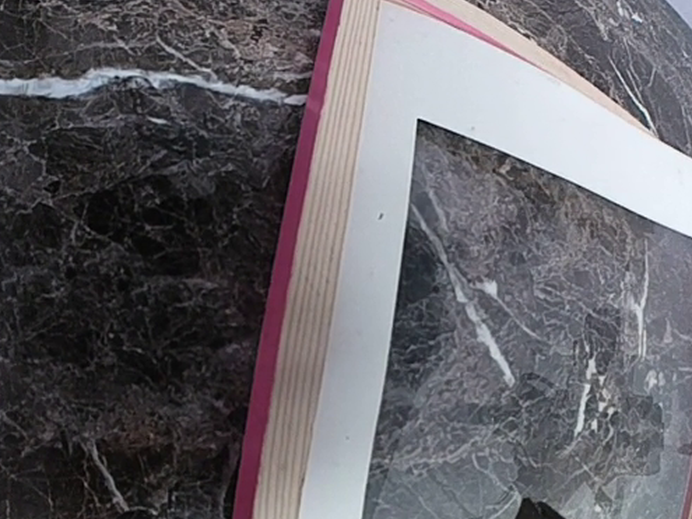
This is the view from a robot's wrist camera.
### Kindly provide the distance between the spot at (x=586, y=84) and the spot at (x=540, y=413).
[A] 37 cm [B] 18 cm
[B]

### Can you estimate how far the spot at (x=298, y=141) is from the spot at (x=76, y=269)?
[A] 8 cm [B] 5 cm [C] 14 cm
[A]

### Depth-wise, how much farther is the spot at (x=540, y=413) than the spot at (x=250, y=343)?
[A] 5 cm [B] 8 cm
[A]

### Checking: how far is the spot at (x=343, y=34) from my camera right now?
[A] 2 cm [B] 15 cm [C] 8 cm [D] 4 cm
[B]

### Give me the range from the camera to the spot at (x=647, y=455).
[A] 41 cm [B] 74 cm [C] 23 cm [D] 13 cm
[C]

### Please tell me whether the spot at (x=586, y=84) or the spot at (x=76, y=269) is farther from the camera.
[A] the spot at (x=586, y=84) [B] the spot at (x=76, y=269)
[A]

### how far apart the spot at (x=250, y=343) and the spot at (x=343, y=34)
[A] 11 cm [B] 5 cm
[A]

### Estimate how far from the lens the spot at (x=298, y=141) is.
[A] 24 cm [B] 16 cm [C] 37 cm [D] 57 cm
[B]

